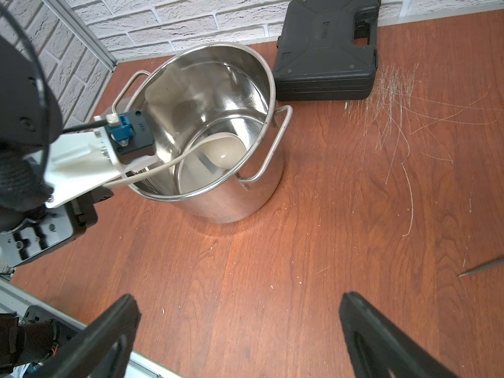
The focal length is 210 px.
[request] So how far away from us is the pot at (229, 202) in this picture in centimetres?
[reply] 31.6 centimeters.
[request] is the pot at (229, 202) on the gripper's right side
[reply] No.
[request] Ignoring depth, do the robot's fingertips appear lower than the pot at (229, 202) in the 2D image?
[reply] Yes.
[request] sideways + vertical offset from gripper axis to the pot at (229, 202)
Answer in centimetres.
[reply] 1.9 centimeters to the left and 7.3 centimeters down.
